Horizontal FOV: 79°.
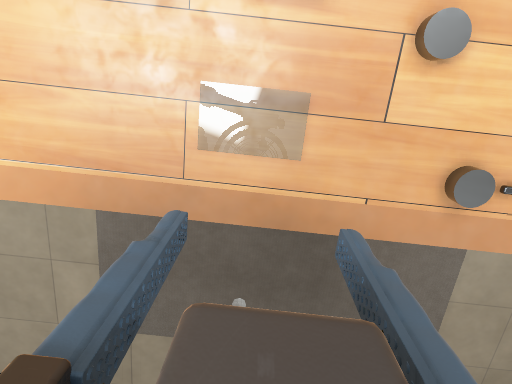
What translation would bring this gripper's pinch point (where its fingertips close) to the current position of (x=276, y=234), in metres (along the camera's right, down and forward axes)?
(0.096, 0.183, 1.325)

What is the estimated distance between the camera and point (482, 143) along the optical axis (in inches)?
18.26

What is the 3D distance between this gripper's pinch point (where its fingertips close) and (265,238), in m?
1.349

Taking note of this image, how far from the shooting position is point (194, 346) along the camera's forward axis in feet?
0.130

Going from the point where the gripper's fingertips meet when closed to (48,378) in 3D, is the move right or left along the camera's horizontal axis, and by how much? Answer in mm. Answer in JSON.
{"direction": "left", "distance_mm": 47}

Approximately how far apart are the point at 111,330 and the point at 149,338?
1895 mm

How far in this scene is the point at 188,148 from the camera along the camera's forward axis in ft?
1.567

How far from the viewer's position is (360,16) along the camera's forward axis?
0.417 meters

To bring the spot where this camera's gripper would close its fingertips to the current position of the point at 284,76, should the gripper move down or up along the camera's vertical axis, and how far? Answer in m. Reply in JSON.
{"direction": "up", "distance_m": 0.188}

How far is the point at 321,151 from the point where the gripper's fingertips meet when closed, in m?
0.333

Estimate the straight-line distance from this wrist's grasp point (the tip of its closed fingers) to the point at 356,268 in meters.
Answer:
0.054

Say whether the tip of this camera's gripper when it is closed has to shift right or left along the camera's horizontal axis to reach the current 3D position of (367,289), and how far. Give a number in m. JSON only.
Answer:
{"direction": "right", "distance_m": 0.039}

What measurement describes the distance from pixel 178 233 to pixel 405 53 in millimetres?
431

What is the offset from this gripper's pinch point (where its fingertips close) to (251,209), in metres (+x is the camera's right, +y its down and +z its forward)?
(-0.011, 0.006, 0.338)

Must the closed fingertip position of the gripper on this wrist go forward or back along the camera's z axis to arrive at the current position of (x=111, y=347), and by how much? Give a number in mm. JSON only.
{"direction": "back", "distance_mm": 83}

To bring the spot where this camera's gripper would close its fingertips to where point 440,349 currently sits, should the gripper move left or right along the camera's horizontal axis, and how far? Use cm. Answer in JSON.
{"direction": "right", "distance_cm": 4.9}

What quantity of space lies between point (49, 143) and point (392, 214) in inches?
21.88

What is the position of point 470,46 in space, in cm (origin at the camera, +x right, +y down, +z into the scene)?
(29.5, -20.0, 42.4)

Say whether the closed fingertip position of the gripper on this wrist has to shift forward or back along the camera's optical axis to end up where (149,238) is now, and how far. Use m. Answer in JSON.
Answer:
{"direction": "back", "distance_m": 0.036}

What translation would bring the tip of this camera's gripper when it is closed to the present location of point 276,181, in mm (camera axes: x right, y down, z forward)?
(29, -39, 323)
